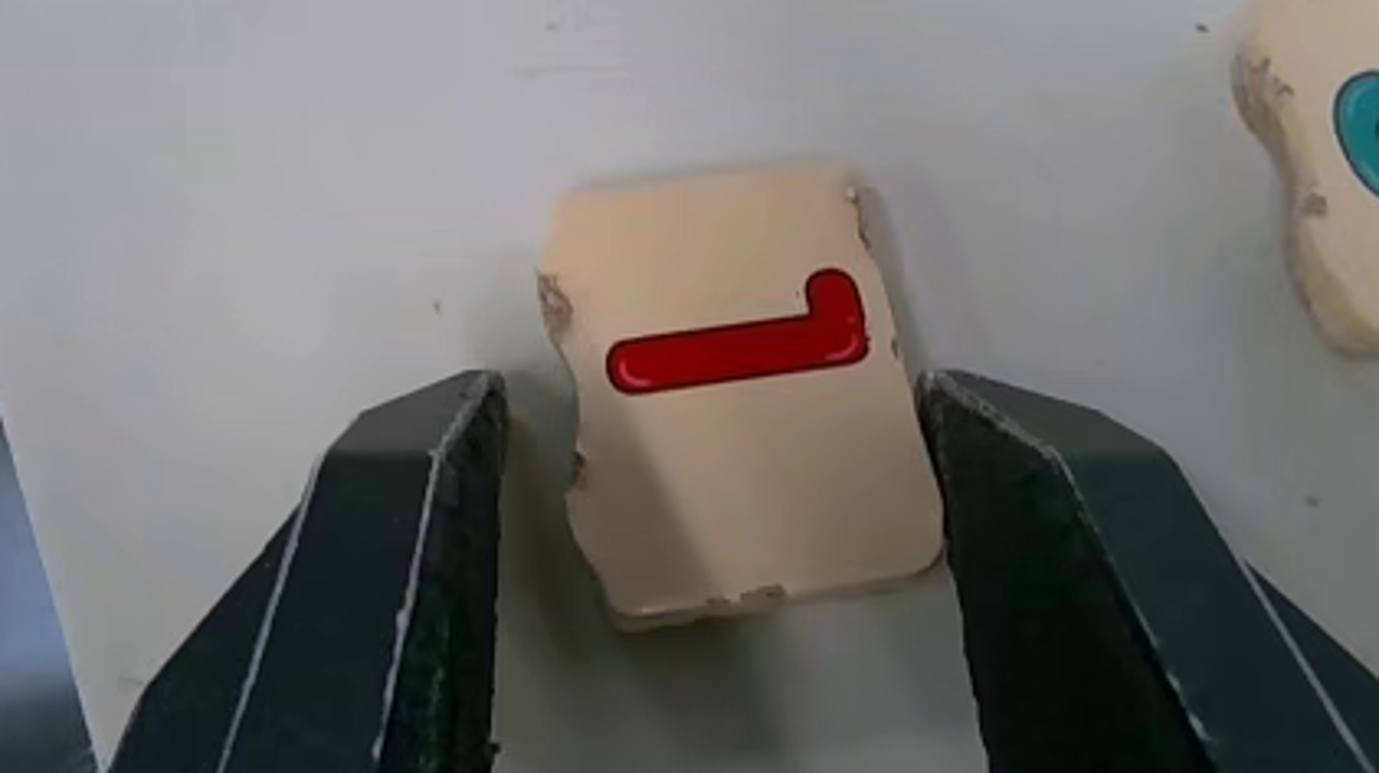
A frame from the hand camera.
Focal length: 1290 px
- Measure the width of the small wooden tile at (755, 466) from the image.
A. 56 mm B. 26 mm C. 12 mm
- B
